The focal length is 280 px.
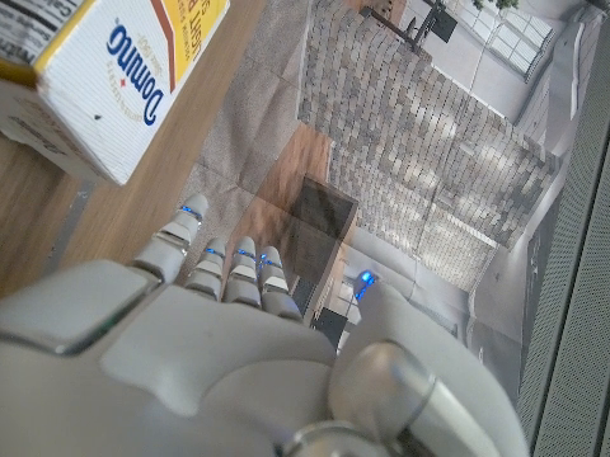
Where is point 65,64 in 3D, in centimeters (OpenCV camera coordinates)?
(-9.3, -5.9, 10.8)

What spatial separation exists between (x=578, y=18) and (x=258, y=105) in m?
0.943

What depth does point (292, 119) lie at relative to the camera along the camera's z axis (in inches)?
22.19

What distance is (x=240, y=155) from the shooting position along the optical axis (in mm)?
535

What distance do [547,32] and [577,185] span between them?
820 mm

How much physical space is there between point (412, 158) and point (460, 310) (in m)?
0.328

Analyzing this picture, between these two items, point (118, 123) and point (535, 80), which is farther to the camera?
point (535, 80)

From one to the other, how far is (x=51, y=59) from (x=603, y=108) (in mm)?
1923

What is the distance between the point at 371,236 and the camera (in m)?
0.575

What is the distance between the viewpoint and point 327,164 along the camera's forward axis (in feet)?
1.873

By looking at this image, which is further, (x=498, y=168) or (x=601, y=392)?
(x=601, y=392)

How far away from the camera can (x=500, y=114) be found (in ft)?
2.337

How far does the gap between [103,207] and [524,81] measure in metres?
0.955

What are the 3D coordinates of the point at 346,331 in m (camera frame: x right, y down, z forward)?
(0.082, 0.191, 0.560)

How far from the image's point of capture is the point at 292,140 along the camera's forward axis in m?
0.558

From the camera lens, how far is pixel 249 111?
0.543m

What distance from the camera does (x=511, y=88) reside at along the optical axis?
73.3 cm

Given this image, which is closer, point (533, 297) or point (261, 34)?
point (261, 34)

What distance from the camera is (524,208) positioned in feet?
2.303

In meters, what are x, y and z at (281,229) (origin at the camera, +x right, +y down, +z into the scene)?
(-0.046, 0.001, 0.545)

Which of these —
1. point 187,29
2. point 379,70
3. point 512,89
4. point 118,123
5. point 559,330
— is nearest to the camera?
point 118,123

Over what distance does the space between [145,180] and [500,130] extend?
78.5cm

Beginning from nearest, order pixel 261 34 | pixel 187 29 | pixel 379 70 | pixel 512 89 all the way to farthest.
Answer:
pixel 187 29 → pixel 261 34 → pixel 379 70 → pixel 512 89
